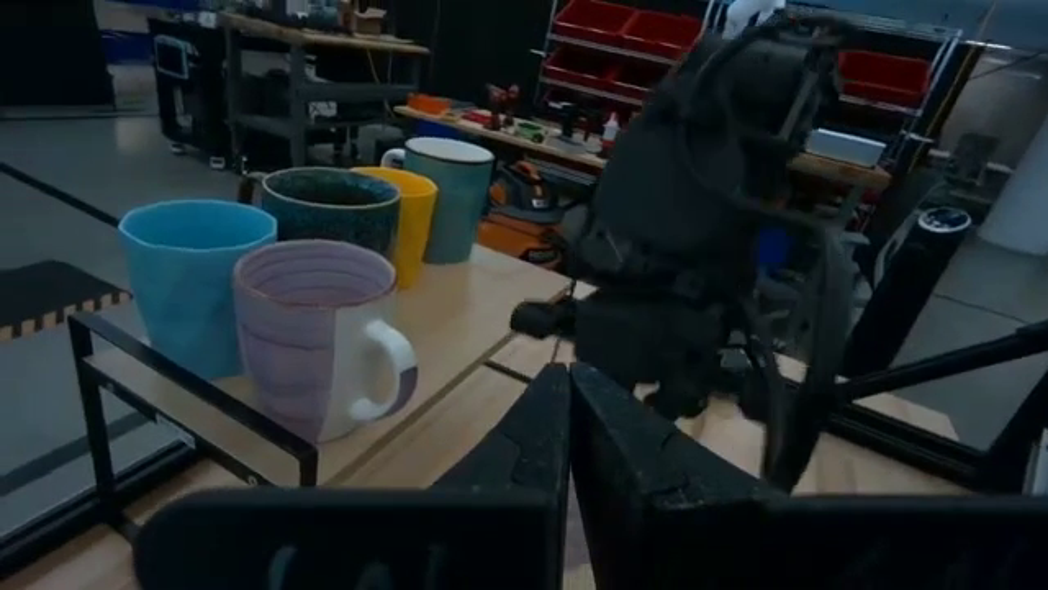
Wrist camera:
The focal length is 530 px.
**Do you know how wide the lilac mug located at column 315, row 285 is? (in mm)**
80 mm.

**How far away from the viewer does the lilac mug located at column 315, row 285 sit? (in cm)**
33.3 cm.

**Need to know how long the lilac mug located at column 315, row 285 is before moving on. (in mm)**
119 mm.

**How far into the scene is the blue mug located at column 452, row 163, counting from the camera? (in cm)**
52.5 cm.

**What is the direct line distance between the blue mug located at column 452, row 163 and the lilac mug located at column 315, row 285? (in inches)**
9.3 in.

